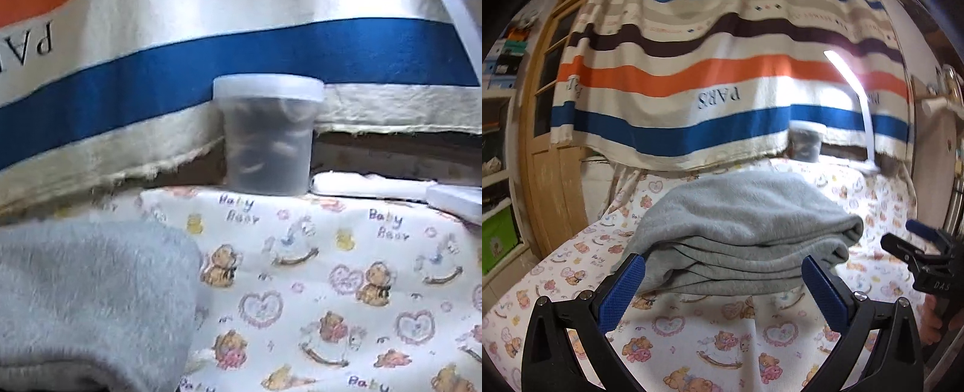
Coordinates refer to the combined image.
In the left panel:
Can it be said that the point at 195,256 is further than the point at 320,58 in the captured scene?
No

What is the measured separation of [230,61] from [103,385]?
0.367 meters

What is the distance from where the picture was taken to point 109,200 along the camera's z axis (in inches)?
16.73

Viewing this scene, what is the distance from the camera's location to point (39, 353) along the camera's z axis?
0.151m

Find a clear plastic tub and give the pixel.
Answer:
(267, 135)

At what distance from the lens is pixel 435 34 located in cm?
41.2

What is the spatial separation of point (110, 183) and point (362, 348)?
0.879 feet

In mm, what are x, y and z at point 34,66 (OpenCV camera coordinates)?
(-195, -135, 404)

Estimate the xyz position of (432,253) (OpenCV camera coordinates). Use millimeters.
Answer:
(173, 43, 379)

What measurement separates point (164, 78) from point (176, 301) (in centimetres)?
23.8

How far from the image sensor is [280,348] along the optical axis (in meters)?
0.344

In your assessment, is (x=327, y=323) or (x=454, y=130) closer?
(x=327, y=323)

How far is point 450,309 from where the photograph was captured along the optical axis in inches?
14.19

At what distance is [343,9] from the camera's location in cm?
42.6

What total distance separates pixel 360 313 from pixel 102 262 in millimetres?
216

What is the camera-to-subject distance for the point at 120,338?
0.199 m

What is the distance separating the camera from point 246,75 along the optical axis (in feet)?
1.384
